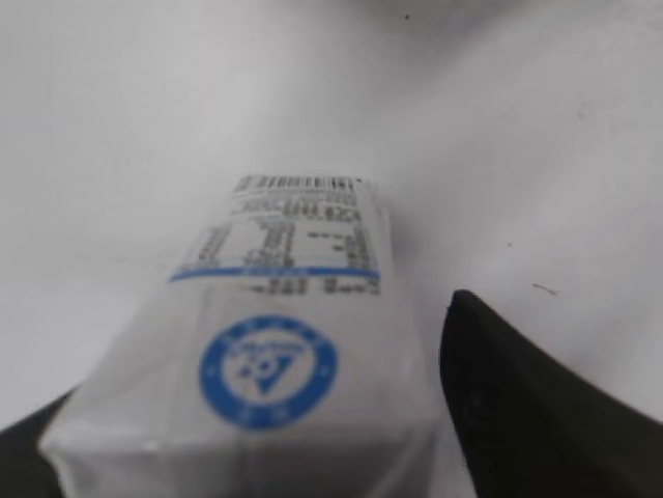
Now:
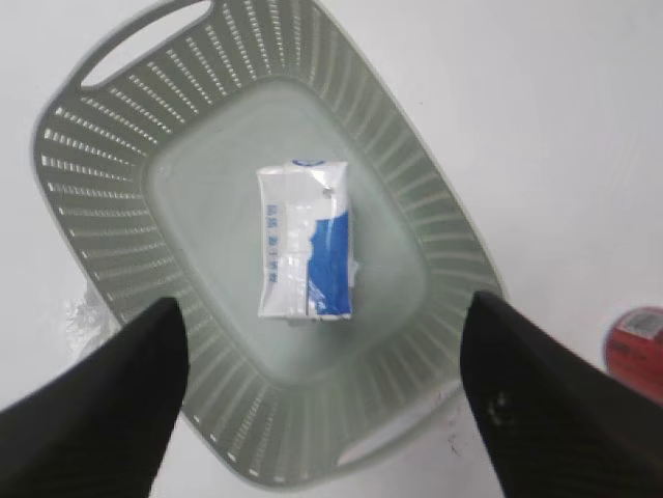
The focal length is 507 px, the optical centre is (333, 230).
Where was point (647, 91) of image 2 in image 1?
out of view
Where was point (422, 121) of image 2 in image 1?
out of view
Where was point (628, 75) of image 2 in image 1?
out of view
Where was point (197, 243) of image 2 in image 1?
out of view
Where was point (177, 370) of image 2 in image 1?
on the gripper
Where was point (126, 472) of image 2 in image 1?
on the gripper
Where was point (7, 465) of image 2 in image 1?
on the gripper
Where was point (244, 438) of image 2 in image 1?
out of view
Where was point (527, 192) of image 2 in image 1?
out of view
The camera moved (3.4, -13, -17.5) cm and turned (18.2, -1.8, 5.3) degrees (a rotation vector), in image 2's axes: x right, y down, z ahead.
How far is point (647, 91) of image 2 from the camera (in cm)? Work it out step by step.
In image 1: out of view, so can't triangulate
Depth by eye ≈ 31.2 cm
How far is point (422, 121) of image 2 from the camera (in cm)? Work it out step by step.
In image 1: out of view, so can't triangulate
Depth by eye ≈ 31.3 cm
